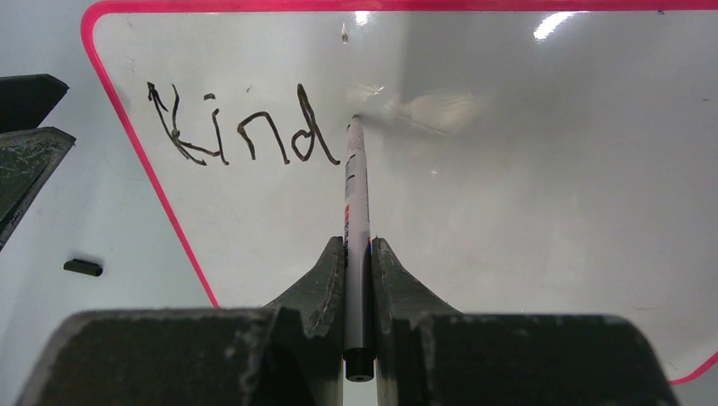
Looking at this photo, what's the depth of the white marker at (356, 194) (centimeters)? Answer in JSON. -> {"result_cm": 15.3}
Looking at this photo, what's the depth of point (489, 176) (centimeters)? Answer in JSON. -> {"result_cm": 20.8}
Looking at this photo, what's the depth of point (474, 130) (centimeters)? Answer in JSON. -> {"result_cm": 19.2}
Looking at this photo, what's the depth of point (306, 271) (centimeters)? Answer in JSON. -> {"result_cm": 28.1}
Looking at this photo, what's the depth of point (674, 352) (centimeters)? Answer in JSON. -> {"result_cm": 27.5}
Looking at this photo, what's the depth of point (444, 255) (centimeters)? Answer in JSON. -> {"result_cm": 25.0}
Point (196, 227) closer than point (271, 41)? Answer in JSON. -> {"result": false}
If you stretched a string from the white marker at (356, 194) straight to point (271, 41), how long would it be (centimeters)? Answer in JSON. -> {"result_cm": 9.0}
